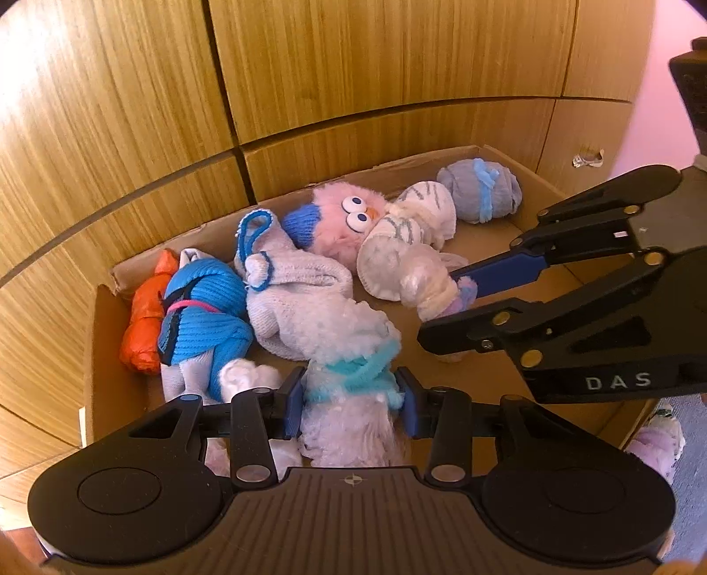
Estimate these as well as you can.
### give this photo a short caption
robot grippers reaching into a box of soft bundles

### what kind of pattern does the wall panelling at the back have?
wood grain

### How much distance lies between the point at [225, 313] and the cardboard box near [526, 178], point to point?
About 0.219 m

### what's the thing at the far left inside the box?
a crumpled orange bundle

